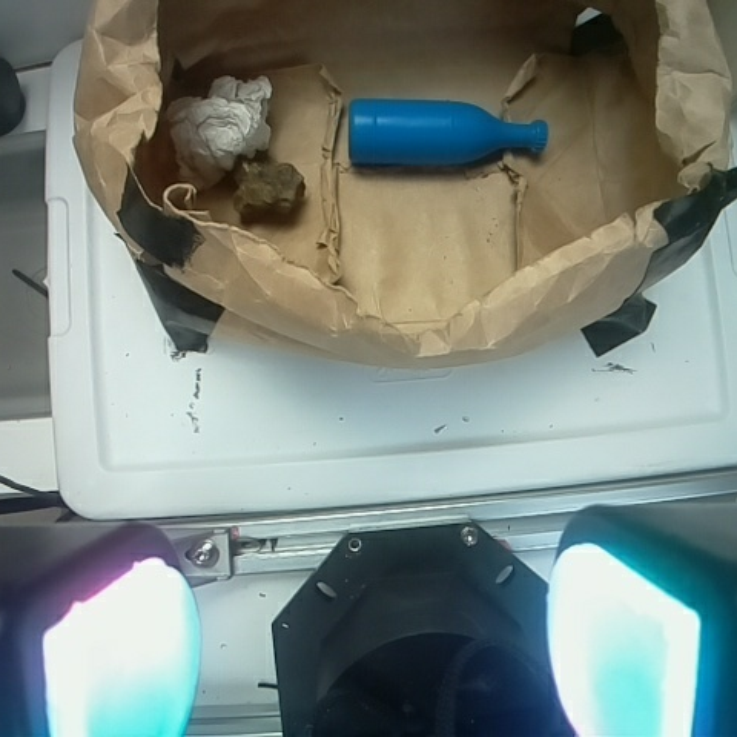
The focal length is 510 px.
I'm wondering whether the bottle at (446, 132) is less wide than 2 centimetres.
Nope
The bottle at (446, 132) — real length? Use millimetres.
close to 110 millimetres
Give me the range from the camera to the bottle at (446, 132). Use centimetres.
The bottle at (446, 132) sits about 26.6 centimetres away.
